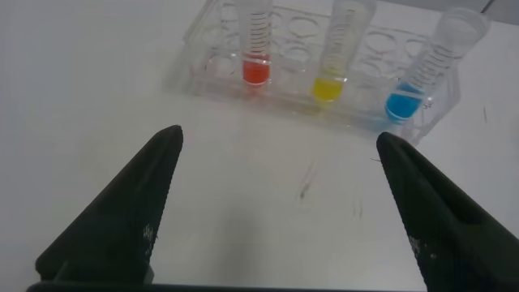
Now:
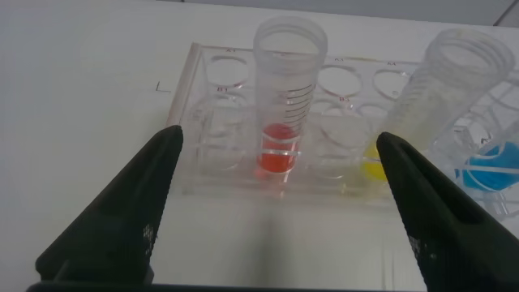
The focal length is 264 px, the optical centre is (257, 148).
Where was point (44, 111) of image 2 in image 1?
[109, 37]
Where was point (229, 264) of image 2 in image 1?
[212, 141]
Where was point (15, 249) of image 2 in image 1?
[86, 112]
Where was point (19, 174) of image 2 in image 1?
[91, 73]
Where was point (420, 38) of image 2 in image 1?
[405, 20]
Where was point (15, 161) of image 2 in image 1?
[89, 64]
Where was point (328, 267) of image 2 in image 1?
[275, 153]
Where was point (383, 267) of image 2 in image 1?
[313, 160]
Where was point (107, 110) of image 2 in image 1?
[151, 42]
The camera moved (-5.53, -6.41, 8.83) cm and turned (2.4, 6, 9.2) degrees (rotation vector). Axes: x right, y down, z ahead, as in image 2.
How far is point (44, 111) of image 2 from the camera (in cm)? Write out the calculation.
In image 1: (109, 37)
Lens distortion: small
Without the rotation = (109, 37) rotated by (-2.4, -6, -9.2) degrees = (57, 71)
Disparity in y = 71 - 111 = -40 px
Pixels from centre = 71 - 148 = -77 px
Depth = (focal length * move down - pixels from centre * move ahead) / disparity = (264 * (-6.41) - (-77) * 8.83) / (-40) = (-1692.24 - (-679.91)) / (-40) = -1012.33 / (-40) = 25.3 cm
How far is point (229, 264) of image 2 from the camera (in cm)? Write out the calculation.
In image 1: (212, 141)
Lens distortion: small
Without the rotation = (212, 141) rotated by (-2.4, -6, -9.2) degrees = (183, 162)
Disparity in y = 162 - 264 = -102 px
Pixels from centre = 162 - 148 = 14 px
Depth = (focal length * move down - pixels from centre * move ahead) / disparity = (264 * (-6.41) - 14 * 8.83) / (-102) = (-1692.24 - 123.62) / (-102) = -1815.86 / (-102) = 17.8 cm
